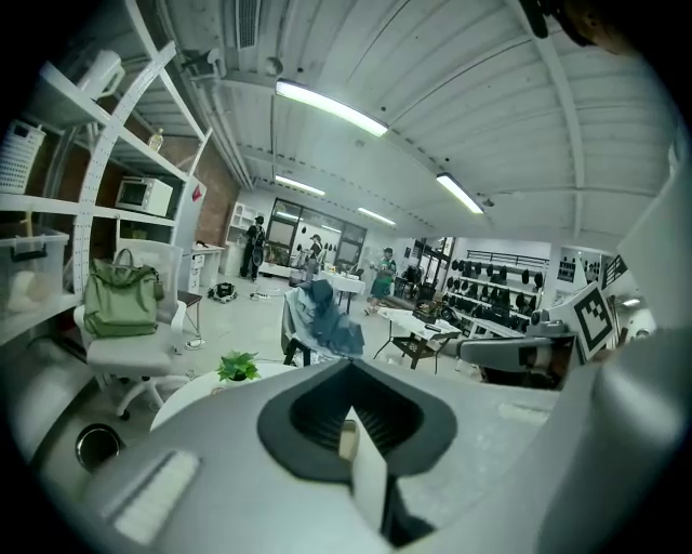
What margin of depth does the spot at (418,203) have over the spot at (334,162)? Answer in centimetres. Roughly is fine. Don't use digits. sixty-three centimetres
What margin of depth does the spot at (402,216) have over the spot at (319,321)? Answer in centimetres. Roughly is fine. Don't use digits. three hundred thirty-four centimetres
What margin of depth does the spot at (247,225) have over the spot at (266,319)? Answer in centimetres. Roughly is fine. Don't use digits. one hundred eighty-two centimetres
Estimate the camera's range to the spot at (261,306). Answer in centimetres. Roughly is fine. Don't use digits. two hundred forty centimetres
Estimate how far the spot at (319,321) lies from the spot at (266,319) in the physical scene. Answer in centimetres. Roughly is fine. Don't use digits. one hundred forty-five centimetres
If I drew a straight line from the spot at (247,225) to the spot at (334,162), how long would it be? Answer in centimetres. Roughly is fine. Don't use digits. two hundred eighty-one centimetres
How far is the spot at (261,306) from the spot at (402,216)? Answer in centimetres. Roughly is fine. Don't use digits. four hundred twelve centimetres
